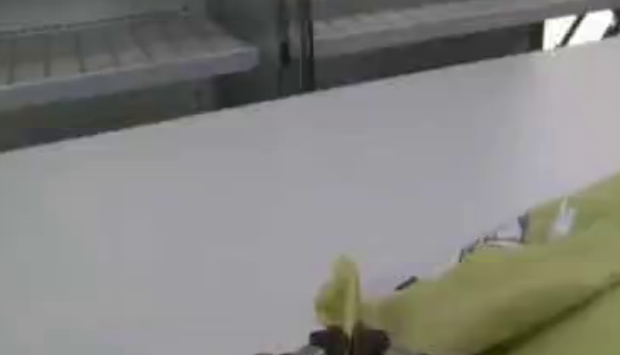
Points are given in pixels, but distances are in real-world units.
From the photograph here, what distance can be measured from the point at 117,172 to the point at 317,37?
0.685 metres

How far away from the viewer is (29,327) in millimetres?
291

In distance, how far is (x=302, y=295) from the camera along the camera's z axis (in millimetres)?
304

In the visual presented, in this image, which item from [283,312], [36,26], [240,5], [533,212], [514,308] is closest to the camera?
[514,308]

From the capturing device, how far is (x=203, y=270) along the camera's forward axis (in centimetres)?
32.8

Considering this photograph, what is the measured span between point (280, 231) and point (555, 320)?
0.560 feet

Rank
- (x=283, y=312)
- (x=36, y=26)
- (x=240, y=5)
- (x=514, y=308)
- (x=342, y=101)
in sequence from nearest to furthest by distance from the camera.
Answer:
(x=514, y=308) → (x=283, y=312) → (x=342, y=101) → (x=240, y=5) → (x=36, y=26)

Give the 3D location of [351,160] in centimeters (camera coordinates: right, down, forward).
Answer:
(3.3, -1.3, 45.0)

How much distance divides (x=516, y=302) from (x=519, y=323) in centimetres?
1.0

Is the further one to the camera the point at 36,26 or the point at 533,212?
the point at 36,26

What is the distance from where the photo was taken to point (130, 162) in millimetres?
464

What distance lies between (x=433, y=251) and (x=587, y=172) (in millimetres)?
163

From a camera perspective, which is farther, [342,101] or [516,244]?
[342,101]

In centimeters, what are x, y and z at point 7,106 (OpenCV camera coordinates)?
(-48.4, -11.3, 89.7)

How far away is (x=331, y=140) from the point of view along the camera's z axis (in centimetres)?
48.5

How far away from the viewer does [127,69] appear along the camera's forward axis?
951 millimetres

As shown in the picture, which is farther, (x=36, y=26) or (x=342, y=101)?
(x=36, y=26)

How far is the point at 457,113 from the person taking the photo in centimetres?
52.8

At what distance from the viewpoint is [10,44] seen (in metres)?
1.132

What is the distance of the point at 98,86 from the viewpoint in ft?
3.076

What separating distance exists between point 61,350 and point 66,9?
1.117 meters

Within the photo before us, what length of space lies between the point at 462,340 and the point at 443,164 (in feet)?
0.717

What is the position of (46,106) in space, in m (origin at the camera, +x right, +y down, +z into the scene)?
(-0.577, -0.154, 1.227)
